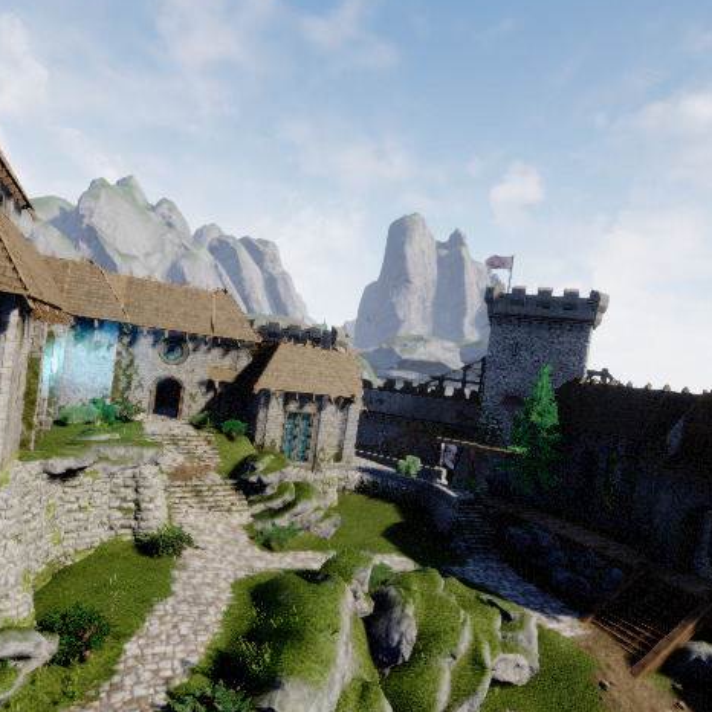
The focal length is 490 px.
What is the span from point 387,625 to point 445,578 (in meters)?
6.99

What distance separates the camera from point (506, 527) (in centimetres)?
3112

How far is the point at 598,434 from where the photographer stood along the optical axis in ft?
109

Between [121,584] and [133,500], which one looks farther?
[133,500]

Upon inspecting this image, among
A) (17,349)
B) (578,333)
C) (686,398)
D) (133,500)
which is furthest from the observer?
(578,333)

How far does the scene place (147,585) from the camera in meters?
17.5

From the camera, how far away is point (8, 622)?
41.1ft

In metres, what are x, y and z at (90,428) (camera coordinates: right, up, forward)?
(-13.71, -3.76, 24.28)

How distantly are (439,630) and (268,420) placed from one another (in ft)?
57.0

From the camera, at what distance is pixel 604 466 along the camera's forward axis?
33.0 m

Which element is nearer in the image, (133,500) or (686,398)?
(133,500)

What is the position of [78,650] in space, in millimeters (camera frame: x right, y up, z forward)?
(-7849, -8304, 13053)

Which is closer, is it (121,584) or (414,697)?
(414,697)

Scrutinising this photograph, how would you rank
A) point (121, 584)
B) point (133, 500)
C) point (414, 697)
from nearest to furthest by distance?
1. point (414, 697)
2. point (121, 584)
3. point (133, 500)

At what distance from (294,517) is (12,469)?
13841 mm

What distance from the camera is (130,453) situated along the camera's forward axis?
69.6 feet

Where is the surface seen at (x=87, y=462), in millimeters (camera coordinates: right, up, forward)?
(-10666, -4222, 18615)

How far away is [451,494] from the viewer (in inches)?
1266

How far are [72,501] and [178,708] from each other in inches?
398

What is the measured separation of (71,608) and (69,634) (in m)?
0.77

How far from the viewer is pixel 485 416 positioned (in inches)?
2141

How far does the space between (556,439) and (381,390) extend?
28.2 metres

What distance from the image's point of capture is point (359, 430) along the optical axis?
6008 centimetres
